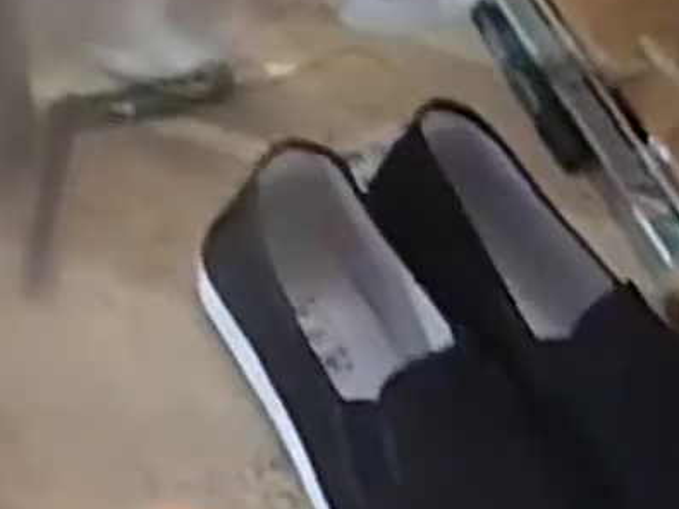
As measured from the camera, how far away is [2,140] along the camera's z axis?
656mm

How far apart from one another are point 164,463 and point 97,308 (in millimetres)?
90

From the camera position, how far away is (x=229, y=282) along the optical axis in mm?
597

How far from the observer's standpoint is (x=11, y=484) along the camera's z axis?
55.9 centimetres

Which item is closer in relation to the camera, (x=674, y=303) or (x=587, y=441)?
(x=587, y=441)

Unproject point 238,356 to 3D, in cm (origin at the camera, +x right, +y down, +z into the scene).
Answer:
(-4.8, 4.8, 61.5)

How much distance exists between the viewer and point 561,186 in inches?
29.44

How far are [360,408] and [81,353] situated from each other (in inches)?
5.72

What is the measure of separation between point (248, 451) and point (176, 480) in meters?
0.036

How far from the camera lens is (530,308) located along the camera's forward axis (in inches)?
22.98

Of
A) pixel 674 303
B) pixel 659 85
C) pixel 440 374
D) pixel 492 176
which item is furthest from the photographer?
pixel 659 85

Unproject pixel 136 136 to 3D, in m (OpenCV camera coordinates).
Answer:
(-0.108, -0.062, 0.698)

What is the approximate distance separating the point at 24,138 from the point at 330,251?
0.590 ft

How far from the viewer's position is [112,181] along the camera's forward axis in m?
0.676

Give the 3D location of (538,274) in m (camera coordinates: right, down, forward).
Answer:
(0.089, 0.009, 0.596)

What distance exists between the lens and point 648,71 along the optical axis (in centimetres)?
76.2

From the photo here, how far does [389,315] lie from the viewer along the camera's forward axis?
1.994ft

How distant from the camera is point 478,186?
2.006 ft

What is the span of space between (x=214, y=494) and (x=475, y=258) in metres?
0.156

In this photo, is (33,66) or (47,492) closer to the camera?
(47,492)

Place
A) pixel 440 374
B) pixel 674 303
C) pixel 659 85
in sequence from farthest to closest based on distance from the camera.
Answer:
pixel 659 85 > pixel 674 303 > pixel 440 374

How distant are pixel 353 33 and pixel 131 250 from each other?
236 millimetres
